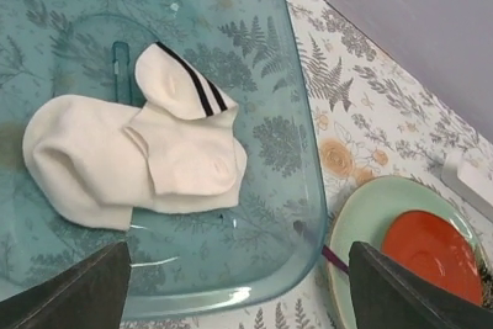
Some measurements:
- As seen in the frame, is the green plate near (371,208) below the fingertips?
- No
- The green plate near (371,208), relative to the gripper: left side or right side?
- Right
